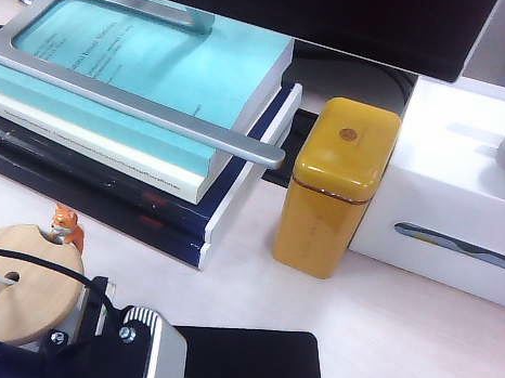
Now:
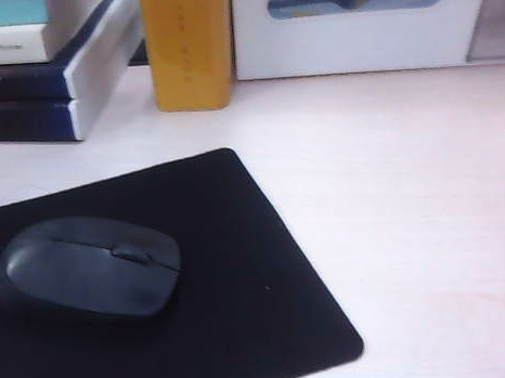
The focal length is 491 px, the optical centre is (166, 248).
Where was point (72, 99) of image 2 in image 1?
[205, 242]
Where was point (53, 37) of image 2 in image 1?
[206, 186]
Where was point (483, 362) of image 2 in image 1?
out of view
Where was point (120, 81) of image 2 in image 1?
[251, 196]
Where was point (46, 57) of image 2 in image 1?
[195, 202]
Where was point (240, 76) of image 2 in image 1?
[350, 247]
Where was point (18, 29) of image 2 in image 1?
[181, 176]
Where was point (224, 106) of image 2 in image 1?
[326, 278]
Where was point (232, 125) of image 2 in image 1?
[326, 303]
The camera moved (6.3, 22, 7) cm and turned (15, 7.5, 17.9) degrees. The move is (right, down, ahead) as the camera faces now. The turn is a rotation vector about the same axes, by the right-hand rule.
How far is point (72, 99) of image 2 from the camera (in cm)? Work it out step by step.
In image 1: (205, 242)
Lens distortion: small
With the camera's turn undone = (205, 242) rotated by (-15, -7.5, -17.9) degrees = (158, 369)
Parallax in y = 369 - 99 = 270 px
Pixels from centre = 369 - 248 = 121 px
Depth = (focal length · move down - pixels from centre · move ahead) / parallax = (491 · 22 - 121 · 7) / 270 = (10802 - 847) / 270 = 9955 / 270 = 36.9 cm
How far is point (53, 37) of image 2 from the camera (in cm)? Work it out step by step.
In image 1: (206, 186)
Lens distortion: small
With the camera's turn undone = (206, 186) rotated by (-15, -7.5, -17.9) degrees = (141, 314)
Parallax in y = 314 - 37 = 277 px
Pixels from centre = 314 - 248 = 66 px
Depth = (focal length · move down - pixels from centre · move ahead) / parallax = (491 · 22 - 66 · 7) / 277 = (10802 - 462) / 277 = 10340 / 277 = 37.3 cm
